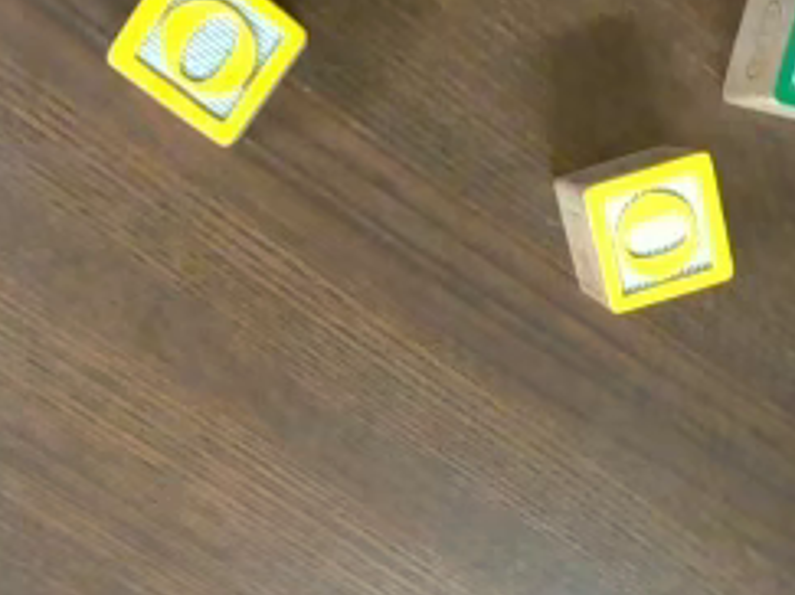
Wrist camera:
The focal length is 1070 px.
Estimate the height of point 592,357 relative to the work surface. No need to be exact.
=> It's 0 millimetres up.
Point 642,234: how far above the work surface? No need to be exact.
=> It's 30 millimetres up.
